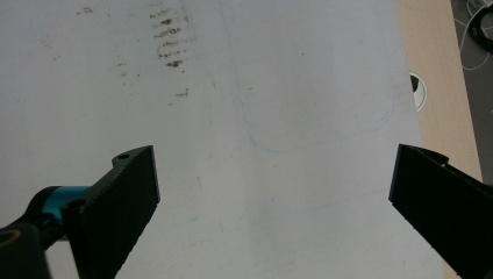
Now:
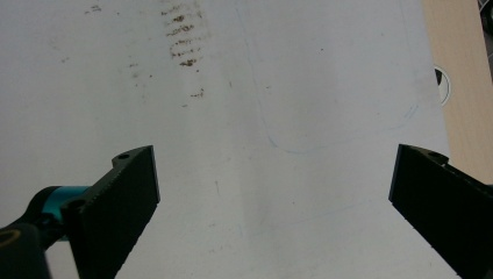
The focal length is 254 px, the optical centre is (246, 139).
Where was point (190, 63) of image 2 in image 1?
[176, 64]
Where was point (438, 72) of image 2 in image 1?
[414, 78]
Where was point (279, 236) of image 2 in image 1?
[258, 232]
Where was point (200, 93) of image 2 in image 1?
[185, 93]
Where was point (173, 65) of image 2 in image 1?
[160, 66]
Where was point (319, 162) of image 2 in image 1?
[297, 161]
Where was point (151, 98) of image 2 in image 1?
[138, 96]
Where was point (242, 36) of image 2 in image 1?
[226, 40]
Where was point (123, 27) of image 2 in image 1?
[113, 28]
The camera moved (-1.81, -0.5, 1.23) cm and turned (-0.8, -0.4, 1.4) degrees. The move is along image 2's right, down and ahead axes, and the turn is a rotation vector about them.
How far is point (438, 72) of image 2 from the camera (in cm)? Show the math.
Same point in image 1: (414, 78)
Lens distortion: small
Without the rotation = (414, 78) rotated by (0.8, 0.4, -1.4) degrees = (416, 70)
Shift in x = 416 - 438 = -22 px
Pixels from centre = 416 - 246 = 170 px
Depth = (focal length · move right - pixels from centre · move ahead) / shift = (254 · (-1.81) - 170 · 1.23) / (-22) = (-459.74 - 209.1) / (-22) = -668.84 / (-22) = 30.4 cm
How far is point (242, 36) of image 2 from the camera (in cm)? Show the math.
Same point in image 1: (226, 40)
Lens distortion: small
Without the rotation = (226, 40) rotated by (0.8, 0.4, -1.4) degrees = (225, 36)
Shift in x = 225 - 242 = -17 px
Pixels from centre = 225 - 246 = -21 px
Depth = (focal length · move right - pixels from centre · move ahead) / shift = (254 · (-1.81) - (-21) · 1.23) / (-17) = (-459.74 - (-25.83)) / (-17) = -433.91 / (-17) = 25.5 cm
